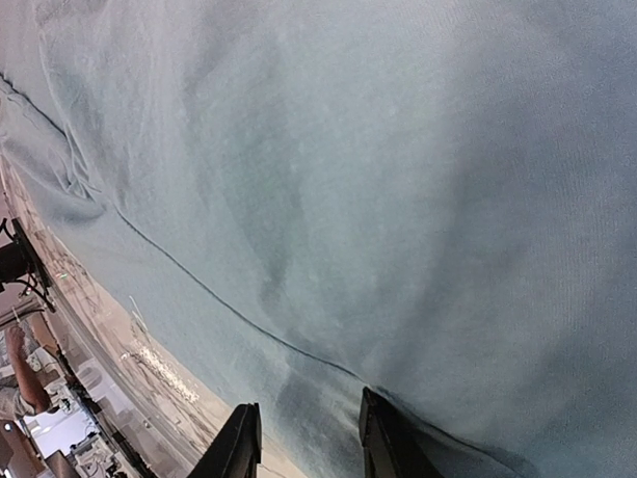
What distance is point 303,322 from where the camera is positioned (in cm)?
9.5

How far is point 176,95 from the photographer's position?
0.091 metres

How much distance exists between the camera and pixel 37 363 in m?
1.068

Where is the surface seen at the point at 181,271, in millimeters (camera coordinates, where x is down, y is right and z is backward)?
(12, -51, -126)

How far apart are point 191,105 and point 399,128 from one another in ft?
0.190

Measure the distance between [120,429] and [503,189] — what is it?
835 mm

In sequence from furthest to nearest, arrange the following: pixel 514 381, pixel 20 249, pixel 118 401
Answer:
pixel 20 249 → pixel 118 401 → pixel 514 381

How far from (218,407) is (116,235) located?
102 millimetres

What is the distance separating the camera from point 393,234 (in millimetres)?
71

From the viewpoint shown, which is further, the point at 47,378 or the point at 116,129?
the point at 47,378

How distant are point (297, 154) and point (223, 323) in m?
0.071

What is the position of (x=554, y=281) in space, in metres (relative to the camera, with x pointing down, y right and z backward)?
(0.008, 0.042, -0.055)

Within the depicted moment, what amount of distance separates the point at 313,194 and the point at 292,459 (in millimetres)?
115

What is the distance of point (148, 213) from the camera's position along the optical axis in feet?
0.410

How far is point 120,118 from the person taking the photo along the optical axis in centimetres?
11.4

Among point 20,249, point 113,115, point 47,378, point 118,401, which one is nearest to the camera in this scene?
point 113,115

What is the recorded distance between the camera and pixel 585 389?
0.176 ft

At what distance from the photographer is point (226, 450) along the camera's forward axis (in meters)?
0.068

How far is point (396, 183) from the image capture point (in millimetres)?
67

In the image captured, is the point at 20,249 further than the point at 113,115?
Yes

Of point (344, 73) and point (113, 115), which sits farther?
point (113, 115)

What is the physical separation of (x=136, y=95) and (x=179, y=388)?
6.65 inches

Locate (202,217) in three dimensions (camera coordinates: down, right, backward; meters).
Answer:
(-0.006, -0.035, -0.105)
